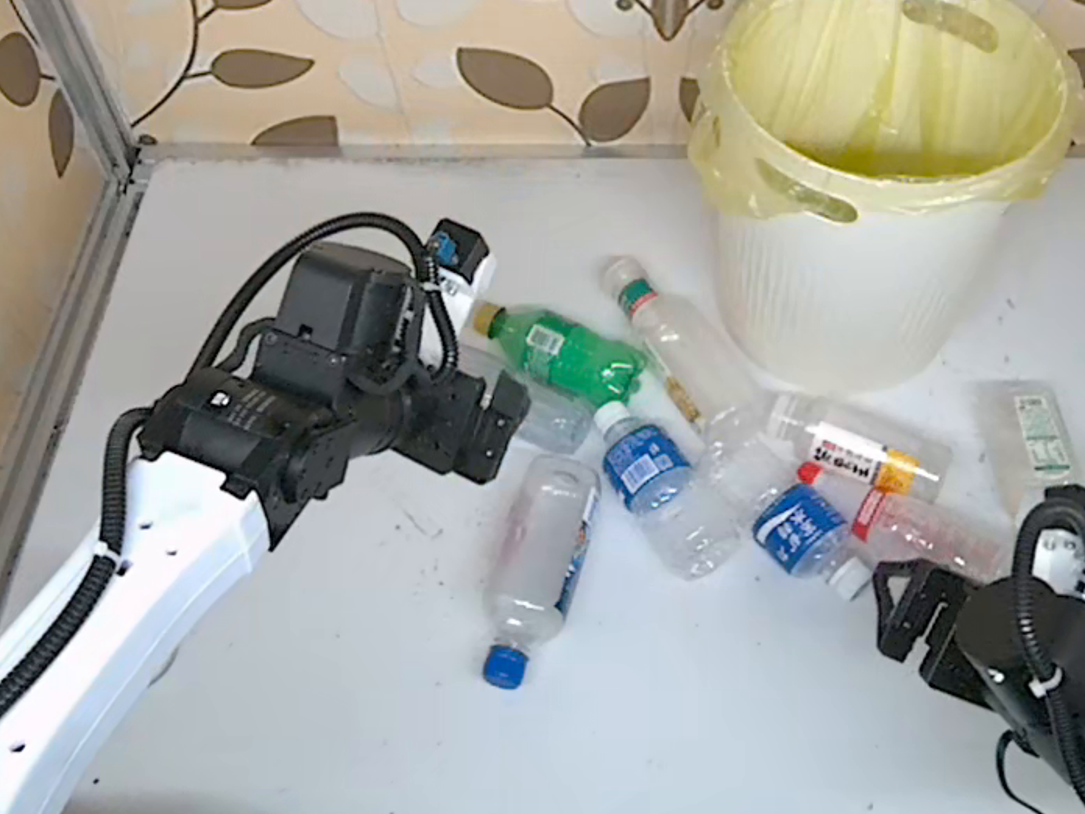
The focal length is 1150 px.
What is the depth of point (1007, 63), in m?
0.934
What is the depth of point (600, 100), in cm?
120.9
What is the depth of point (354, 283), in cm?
59.0
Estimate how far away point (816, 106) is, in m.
1.060
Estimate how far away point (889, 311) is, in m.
0.932
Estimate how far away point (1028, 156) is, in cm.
81.5
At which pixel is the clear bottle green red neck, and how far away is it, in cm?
(683, 353), 102.6 cm
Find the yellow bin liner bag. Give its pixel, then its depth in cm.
(841, 106), 106.0 cm
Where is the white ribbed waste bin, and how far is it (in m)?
(855, 306), 0.929 m
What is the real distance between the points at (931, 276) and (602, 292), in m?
0.321
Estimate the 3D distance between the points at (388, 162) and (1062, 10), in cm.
69.6
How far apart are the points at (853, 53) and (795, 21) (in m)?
0.071
